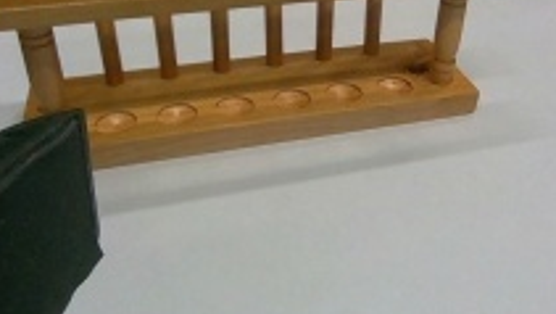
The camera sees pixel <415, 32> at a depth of 400 mm.
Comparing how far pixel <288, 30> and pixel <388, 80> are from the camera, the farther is pixel <288, 30>.
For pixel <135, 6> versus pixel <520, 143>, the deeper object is pixel <520, 143>.
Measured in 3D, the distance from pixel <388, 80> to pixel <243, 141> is 92 mm.
